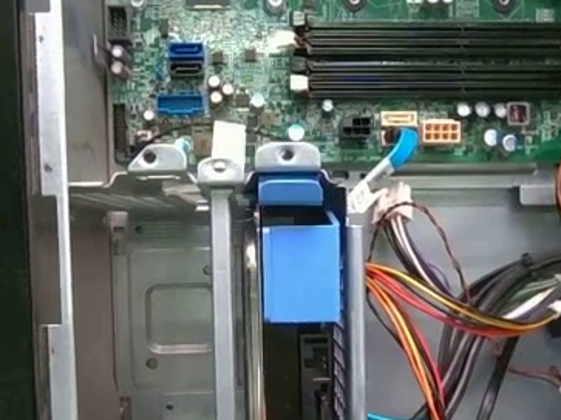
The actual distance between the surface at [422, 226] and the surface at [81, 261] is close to 16.9 cm.
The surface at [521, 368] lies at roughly 32.0 cm from the camera.
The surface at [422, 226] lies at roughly 31.5 cm from the camera.
